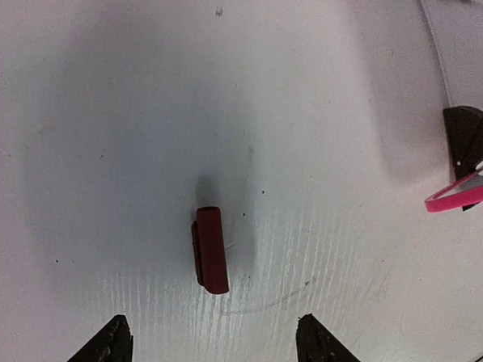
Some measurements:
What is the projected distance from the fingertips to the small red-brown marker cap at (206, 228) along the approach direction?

4.3 cm.

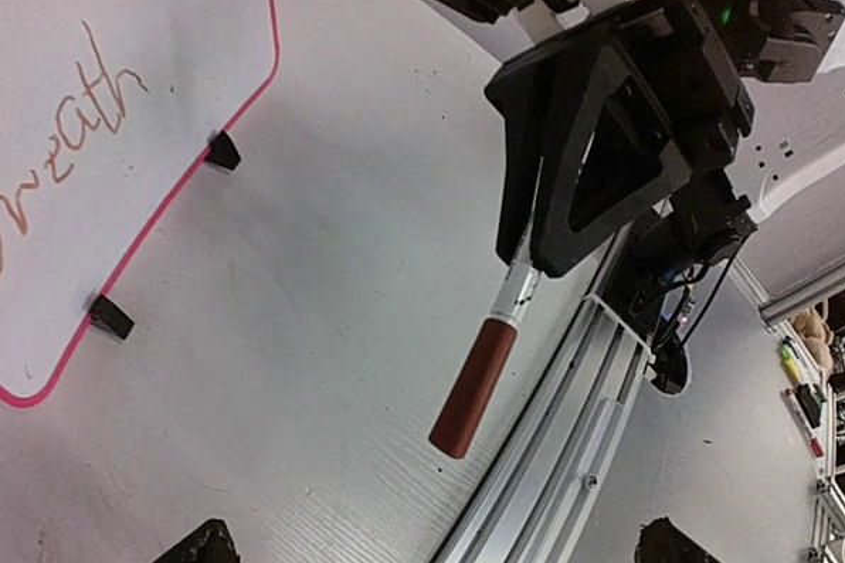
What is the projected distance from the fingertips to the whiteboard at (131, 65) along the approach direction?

16.8 cm.

